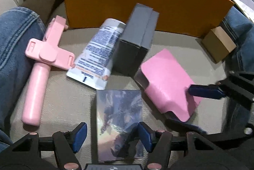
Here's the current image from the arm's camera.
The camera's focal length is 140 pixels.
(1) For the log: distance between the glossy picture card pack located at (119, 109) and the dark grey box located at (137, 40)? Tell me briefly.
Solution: Around 0.081m.
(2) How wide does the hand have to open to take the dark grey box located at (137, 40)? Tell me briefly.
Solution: Looks like 0.033m.
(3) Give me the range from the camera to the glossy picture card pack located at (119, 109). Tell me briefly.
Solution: 0.167m or so.
